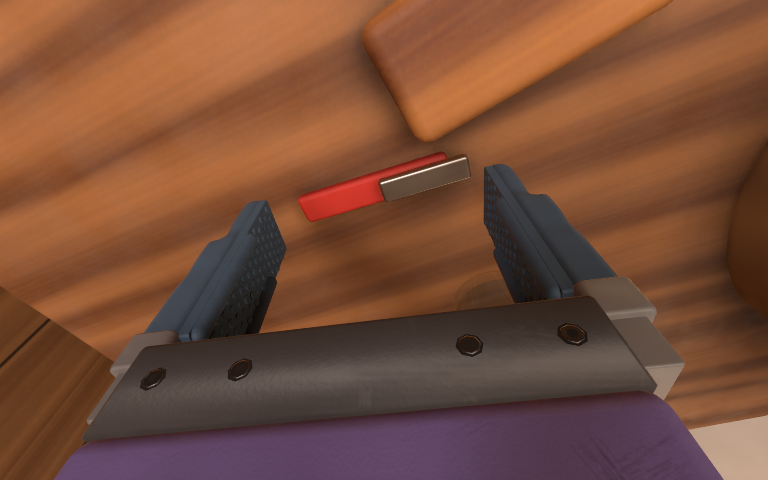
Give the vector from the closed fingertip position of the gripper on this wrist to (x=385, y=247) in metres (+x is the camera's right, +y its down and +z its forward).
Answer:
(0.004, 0.018, 0.073)

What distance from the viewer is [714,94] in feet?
0.562

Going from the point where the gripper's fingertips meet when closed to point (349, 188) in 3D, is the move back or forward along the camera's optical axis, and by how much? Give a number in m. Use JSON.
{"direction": "forward", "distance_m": 0.039}

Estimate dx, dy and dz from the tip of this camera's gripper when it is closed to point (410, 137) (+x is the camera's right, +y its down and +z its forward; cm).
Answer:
(1.7, -4.2, 3.0)

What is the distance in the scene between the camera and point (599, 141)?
185mm

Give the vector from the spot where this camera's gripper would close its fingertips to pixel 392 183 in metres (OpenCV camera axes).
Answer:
(0.007, -0.017, 0.031)

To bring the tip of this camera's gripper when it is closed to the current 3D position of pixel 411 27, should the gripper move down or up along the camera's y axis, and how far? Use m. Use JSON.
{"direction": "up", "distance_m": 0.072}

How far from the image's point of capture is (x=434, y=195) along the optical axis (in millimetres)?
204

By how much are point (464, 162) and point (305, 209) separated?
0.310 feet

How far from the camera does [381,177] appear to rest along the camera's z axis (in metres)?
0.188

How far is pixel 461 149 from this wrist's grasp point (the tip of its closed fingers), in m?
0.068

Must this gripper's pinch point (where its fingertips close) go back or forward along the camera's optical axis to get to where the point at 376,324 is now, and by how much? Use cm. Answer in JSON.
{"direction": "back", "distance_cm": 8.5}

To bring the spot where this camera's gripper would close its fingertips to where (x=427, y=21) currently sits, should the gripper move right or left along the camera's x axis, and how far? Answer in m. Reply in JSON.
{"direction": "right", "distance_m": 0.020}

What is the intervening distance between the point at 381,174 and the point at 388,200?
0.015 metres

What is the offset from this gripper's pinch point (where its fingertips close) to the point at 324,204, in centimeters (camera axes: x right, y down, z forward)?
(-3.2, -0.7, 4.5)

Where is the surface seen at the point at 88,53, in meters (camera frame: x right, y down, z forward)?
(-0.140, -0.088, 0.159)

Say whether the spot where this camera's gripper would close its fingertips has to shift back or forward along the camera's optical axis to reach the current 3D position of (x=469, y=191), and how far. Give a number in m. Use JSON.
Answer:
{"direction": "forward", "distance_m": 0.049}

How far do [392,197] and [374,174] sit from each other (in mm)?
17

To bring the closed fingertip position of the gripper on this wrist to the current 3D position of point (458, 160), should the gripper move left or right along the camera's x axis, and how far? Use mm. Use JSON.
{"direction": "right", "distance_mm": 42}

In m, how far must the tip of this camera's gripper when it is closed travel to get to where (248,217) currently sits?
0.055
